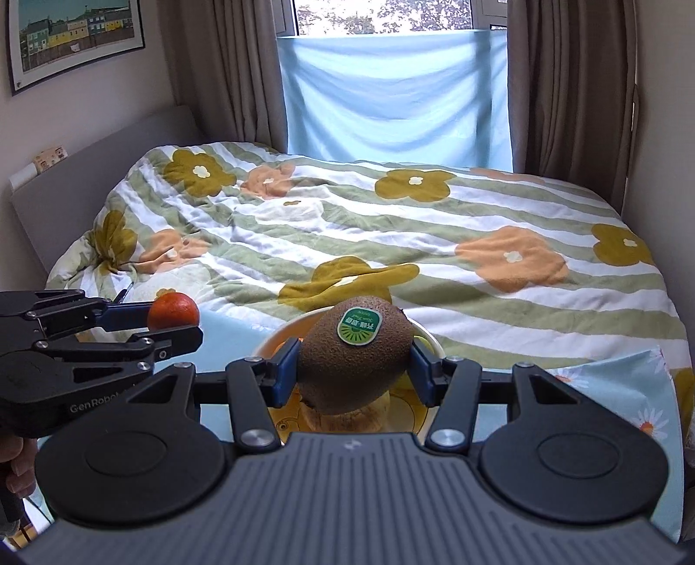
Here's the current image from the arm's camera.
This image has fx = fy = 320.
### Which one's nearer, the surface at 507,308 or the surface at 304,51?
The surface at 507,308.

### Depth reading at the surface at 570,375?
Approx. 29.6 centimetres.

### Is the surface at 237,204 less than 230 centimetres from the camera? Yes or no?
Yes.

